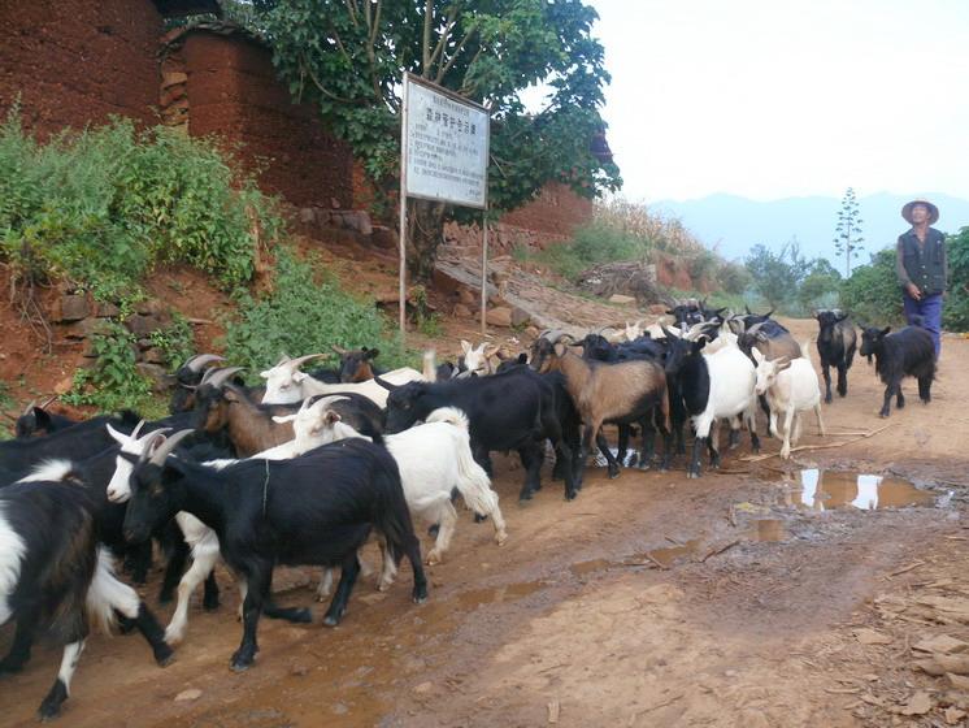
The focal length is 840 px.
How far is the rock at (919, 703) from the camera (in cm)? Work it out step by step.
Edges: (900, 713), (929, 693)
Physical size ≈ 14.3 cm
Size in the image = √((929 - 900)² + (713 - 693)²) = 35 px
Depth = focal length × physical size / size in the image = 840 × 14.3 / 35 = 343.2 cm
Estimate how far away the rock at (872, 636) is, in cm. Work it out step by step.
Edges: (855, 638), (891, 638)
Physical size ≈ 17.4 cm
Size in the image = 891 - 855 = 36 px
Depth = focal length × physical size / size in the image = 840 × 17.4 / 36 = 406.0 cm
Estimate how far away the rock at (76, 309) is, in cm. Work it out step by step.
Edges: (57, 308), (91, 308)
Physical size ≈ 32.1 cm
Size in the image = 91 - 57 = 34 px
Depth = focal length × physical size / size in the image = 840 × 32.1 / 34 = 793.1 cm
